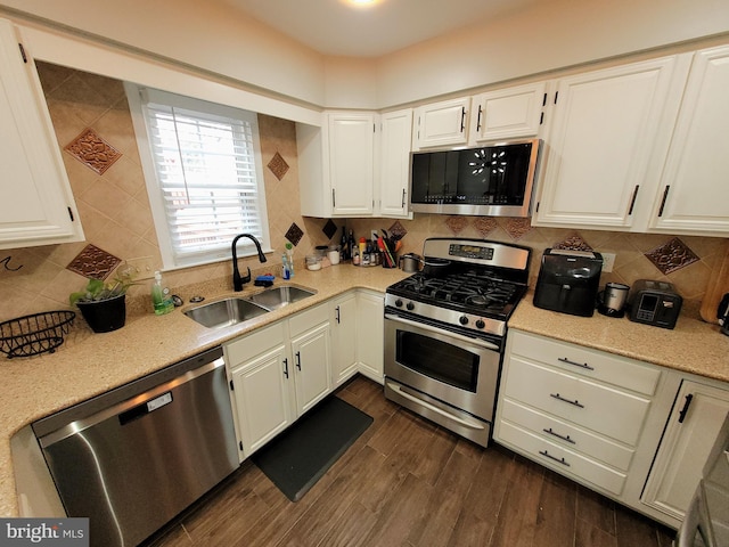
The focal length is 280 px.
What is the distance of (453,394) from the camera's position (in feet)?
5.91

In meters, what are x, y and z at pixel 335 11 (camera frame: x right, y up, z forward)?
(-0.16, 1.44, 1.54)

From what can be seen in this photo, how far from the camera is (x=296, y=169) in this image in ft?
7.82

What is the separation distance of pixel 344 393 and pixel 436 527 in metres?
1.09

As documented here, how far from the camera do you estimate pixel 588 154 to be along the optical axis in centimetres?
149

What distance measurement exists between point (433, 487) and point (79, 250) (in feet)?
7.49

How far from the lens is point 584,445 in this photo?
1.46 meters

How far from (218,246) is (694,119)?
2663mm

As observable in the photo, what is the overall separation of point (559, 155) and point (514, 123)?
32 centimetres

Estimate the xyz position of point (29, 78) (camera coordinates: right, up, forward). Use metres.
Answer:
(-1.25, 0.73, 1.04)

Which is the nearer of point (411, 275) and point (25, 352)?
point (25, 352)

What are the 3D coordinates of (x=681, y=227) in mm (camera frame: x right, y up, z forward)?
(1519, 221, 1340)

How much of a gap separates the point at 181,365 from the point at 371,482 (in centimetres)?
123

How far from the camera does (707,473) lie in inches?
36.8

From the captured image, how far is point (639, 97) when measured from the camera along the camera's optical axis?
52.6 inches

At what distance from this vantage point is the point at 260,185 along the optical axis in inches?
85.3

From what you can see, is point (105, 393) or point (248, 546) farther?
point (248, 546)

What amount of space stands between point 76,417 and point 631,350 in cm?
225

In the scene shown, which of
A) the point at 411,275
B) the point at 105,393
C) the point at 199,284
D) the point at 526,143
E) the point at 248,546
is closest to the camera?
the point at 105,393

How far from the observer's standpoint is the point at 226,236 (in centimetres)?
203

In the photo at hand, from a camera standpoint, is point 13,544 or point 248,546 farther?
point 248,546

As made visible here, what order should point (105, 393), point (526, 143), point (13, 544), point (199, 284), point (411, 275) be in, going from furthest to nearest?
point (411, 275) > point (199, 284) > point (526, 143) > point (105, 393) > point (13, 544)

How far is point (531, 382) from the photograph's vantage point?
1545mm
